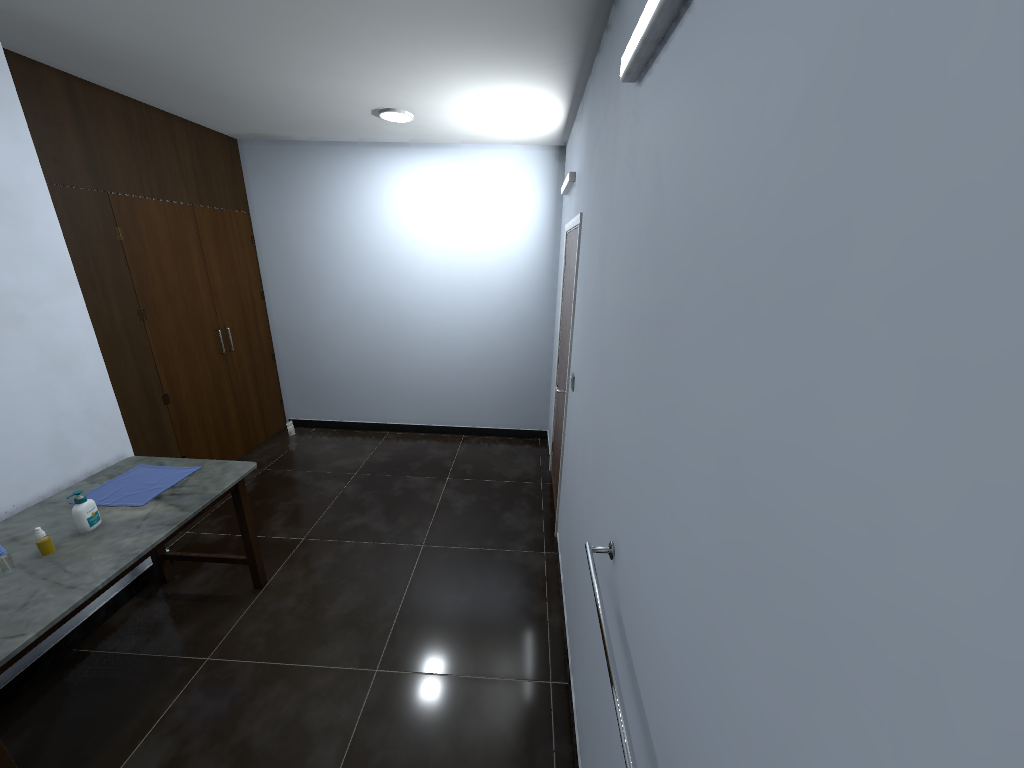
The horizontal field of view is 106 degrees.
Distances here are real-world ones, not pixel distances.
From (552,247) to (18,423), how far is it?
3351mm

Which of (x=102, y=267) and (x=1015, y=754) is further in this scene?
(x=102, y=267)

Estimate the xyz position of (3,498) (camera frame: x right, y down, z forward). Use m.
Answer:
(-2.072, 0.466, 1.568)

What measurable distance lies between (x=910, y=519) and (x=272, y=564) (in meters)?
2.899

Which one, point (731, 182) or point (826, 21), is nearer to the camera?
point (826, 21)

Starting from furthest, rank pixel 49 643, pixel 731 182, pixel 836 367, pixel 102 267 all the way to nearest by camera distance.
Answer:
1. pixel 102 267
2. pixel 49 643
3. pixel 731 182
4. pixel 836 367

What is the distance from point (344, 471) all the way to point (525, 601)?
200.1 centimetres

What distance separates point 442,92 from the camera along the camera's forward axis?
7.228 feet

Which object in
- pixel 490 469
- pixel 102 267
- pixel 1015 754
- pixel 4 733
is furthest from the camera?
pixel 490 469

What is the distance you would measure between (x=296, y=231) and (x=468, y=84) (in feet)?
7.402

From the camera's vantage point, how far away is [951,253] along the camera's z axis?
238 mm

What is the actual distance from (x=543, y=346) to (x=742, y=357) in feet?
10.839

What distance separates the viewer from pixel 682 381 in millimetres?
638

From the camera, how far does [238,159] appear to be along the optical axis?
331.8 centimetres

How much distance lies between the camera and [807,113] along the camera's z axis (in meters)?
0.370

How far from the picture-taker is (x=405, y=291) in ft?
11.950

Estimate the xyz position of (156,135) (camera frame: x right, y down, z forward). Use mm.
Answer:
(-2394, -1674, 2592)

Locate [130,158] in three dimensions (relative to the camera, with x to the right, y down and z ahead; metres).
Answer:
(-2.410, -1.425, 2.431)

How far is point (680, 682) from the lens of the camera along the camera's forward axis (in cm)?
59.9

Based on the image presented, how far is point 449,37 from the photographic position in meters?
1.635

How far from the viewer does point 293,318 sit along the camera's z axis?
3.777m

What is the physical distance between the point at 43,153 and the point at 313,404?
2.526 metres

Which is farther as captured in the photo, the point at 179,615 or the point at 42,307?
the point at 179,615
